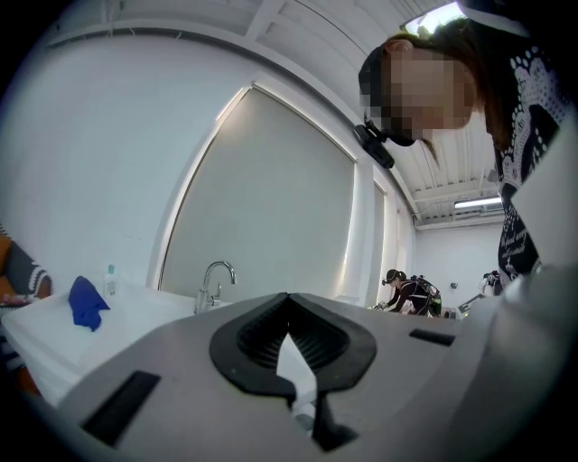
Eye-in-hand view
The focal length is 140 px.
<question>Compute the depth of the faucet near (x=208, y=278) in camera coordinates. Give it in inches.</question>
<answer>The depth is 19.8 in.</answer>
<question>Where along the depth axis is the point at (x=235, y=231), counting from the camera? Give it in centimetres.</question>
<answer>Estimated at 82.2 cm.</answer>
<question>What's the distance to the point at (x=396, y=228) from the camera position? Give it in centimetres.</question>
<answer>204.8 cm from the camera.</answer>
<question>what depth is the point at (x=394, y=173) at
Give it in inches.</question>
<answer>Depth: 75.5 in.</answer>
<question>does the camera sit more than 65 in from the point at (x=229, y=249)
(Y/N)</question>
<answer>N</answer>
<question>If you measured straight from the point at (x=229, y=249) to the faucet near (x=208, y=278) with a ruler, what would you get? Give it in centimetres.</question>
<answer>roughly 30.3 cm</answer>
